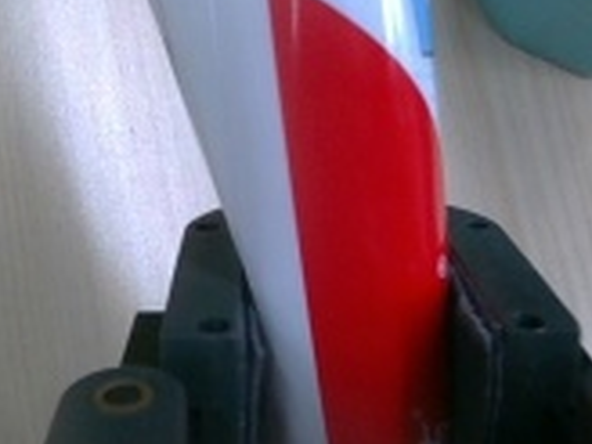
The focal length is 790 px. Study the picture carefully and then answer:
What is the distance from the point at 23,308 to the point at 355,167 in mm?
110

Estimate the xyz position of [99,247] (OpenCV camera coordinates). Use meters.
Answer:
(-0.043, 0.006, 0.170)

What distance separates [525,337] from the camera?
71 mm

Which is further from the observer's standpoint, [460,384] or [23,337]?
[23,337]

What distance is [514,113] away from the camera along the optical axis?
0.736ft

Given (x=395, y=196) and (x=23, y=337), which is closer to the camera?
(x=395, y=196)

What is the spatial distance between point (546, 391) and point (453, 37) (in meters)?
0.166

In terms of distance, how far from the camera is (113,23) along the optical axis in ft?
0.606

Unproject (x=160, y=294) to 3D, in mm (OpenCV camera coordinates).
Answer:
(-30, 16, 173)

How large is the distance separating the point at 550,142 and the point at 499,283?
0.159 meters

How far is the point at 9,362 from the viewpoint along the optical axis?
0.157 metres

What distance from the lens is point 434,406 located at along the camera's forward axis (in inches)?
3.13

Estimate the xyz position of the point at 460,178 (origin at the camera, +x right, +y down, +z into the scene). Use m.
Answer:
(0.044, -0.012, 0.212)

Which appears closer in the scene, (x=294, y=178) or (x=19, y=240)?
(x=294, y=178)

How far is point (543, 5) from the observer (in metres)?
0.212

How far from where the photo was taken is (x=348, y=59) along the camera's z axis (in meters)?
0.070

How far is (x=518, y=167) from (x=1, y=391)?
5.71 inches

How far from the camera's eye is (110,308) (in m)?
0.168

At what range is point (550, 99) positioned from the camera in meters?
0.231
